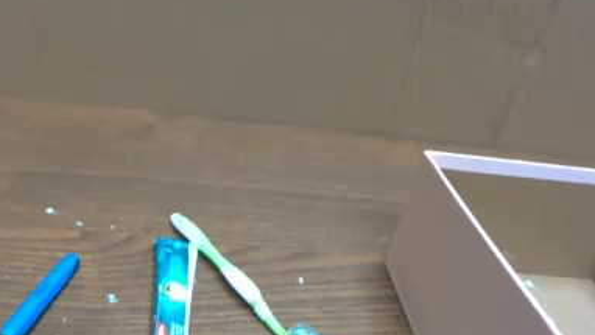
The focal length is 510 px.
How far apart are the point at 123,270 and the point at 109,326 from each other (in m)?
0.055

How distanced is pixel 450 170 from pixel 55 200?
0.315 m

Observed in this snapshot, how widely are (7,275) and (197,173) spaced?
8.05 inches

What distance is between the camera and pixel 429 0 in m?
0.584

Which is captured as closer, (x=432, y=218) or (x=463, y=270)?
(x=463, y=270)

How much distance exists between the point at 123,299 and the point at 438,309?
0.204m

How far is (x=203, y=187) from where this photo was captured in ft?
1.538

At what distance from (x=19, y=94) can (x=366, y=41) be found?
0.412m

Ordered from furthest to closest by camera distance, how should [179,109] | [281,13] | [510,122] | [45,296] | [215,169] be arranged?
1. [510,122]
2. [179,109]
3. [281,13]
4. [215,169]
5. [45,296]

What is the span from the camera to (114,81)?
0.580 m

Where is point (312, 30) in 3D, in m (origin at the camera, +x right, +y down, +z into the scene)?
(0.015, -0.155, 0.582)

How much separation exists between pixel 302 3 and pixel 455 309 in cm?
38.2

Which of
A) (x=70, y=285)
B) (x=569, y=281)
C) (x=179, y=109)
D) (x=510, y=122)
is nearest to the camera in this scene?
(x=70, y=285)

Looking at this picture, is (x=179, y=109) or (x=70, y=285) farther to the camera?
(x=179, y=109)

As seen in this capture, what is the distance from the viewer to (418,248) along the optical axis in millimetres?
362

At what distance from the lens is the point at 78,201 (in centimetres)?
41.3

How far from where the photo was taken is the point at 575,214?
413mm

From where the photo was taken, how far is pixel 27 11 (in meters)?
0.529

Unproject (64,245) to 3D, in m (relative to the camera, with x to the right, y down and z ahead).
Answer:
(-0.174, 0.058, 0.360)

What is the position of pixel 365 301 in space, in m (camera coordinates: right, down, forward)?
(0.048, 0.098, 0.372)

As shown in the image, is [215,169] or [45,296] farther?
[215,169]

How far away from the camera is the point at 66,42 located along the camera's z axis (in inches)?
21.68

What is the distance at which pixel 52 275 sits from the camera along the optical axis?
0.312m
